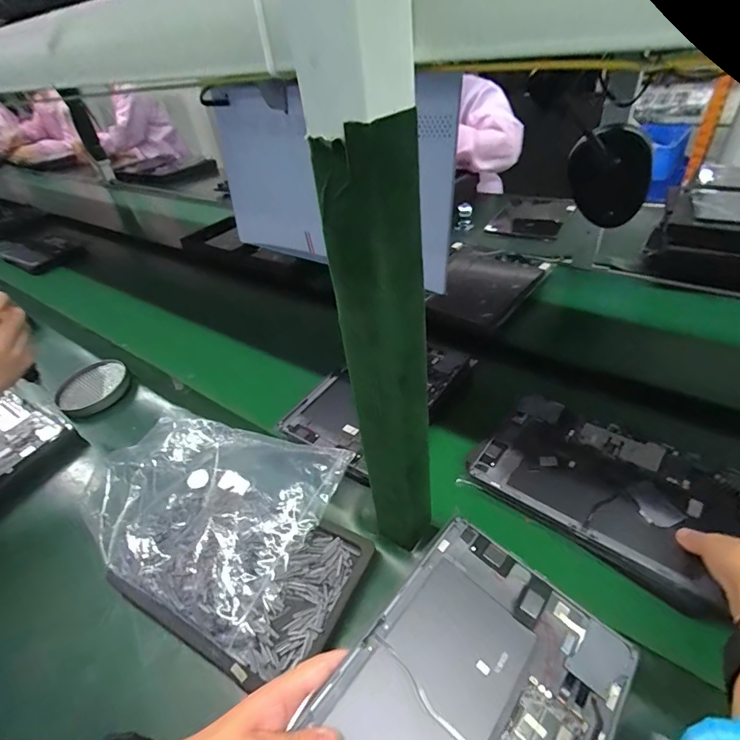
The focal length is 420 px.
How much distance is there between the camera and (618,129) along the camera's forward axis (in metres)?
0.692

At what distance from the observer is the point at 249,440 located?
56.5 centimetres

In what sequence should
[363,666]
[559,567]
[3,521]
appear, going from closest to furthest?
[363,666]
[559,567]
[3,521]

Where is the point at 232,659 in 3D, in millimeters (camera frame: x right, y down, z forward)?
(-122, 257, 376)

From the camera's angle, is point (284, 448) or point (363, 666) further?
point (284, 448)

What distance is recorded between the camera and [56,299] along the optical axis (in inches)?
43.82

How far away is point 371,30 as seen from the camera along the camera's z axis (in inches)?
6.85

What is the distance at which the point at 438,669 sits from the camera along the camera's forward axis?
31.4 cm

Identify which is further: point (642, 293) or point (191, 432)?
point (642, 293)

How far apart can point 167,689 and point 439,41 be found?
521 millimetres

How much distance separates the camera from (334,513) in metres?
0.469

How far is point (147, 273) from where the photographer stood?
1205 mm

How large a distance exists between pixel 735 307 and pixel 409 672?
2.662 ft

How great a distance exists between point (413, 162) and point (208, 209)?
4.458 ft

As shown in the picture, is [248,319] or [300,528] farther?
[248,319]

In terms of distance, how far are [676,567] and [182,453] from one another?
1.855 feet

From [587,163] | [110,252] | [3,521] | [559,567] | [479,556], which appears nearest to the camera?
[479,556]

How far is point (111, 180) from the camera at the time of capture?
163.3 centimetres

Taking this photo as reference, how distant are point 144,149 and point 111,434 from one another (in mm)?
1814

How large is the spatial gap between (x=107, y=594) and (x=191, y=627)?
11.0 cm

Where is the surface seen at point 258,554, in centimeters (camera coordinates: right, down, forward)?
(-11.3, 18.6, 42.8)

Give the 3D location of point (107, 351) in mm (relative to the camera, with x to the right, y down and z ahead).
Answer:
(-513, -36, 829)

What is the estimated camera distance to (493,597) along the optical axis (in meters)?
0.351
